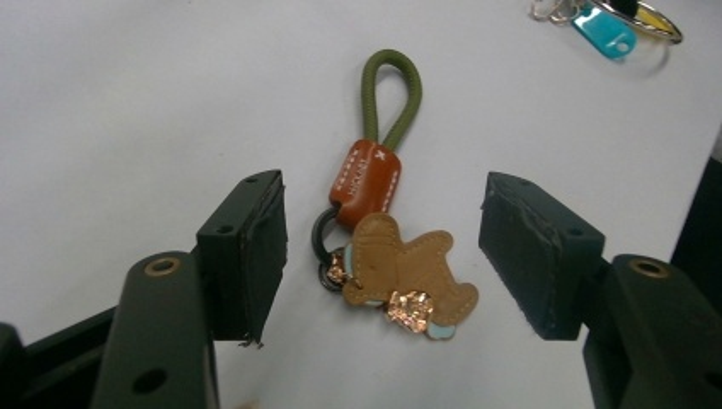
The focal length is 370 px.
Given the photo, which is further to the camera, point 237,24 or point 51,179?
point 237,24

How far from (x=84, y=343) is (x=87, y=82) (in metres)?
0.145

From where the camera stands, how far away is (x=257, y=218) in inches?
3.35

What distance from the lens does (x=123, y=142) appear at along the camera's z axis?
15.4 centimetres

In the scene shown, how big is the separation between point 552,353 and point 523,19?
213 mm

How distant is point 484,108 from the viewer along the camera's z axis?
20.5cm

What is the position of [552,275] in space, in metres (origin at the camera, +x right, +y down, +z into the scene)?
(0.041, 0.015, 0.078)

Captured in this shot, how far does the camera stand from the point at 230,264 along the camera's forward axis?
0.246 ft

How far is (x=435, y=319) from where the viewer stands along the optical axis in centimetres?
14.2

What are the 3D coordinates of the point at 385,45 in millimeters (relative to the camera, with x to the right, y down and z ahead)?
(14, -91, 211)

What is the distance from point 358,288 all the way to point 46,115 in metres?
0.148

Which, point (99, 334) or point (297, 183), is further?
point (297, 183)

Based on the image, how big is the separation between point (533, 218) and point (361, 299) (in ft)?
0.235

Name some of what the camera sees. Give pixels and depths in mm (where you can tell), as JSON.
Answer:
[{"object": "keychain", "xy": [375, 183], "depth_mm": 156}, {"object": "key ring", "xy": [608, 26]}]

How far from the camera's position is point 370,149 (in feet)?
0.530

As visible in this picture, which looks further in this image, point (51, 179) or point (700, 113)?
point (700, 113)

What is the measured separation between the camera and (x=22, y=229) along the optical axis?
13.2cm

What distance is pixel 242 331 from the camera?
7.9 centimetres
